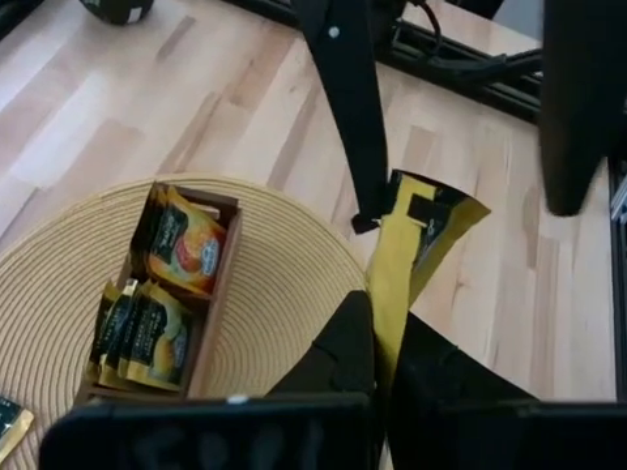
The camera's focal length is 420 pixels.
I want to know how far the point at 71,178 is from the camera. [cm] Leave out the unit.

40.9

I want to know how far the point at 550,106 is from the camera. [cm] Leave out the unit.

8.3

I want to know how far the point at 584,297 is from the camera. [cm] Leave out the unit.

44.8

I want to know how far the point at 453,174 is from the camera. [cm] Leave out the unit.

49.2

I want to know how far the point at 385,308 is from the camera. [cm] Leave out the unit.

8.5

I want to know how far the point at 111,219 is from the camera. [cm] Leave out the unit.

39.7

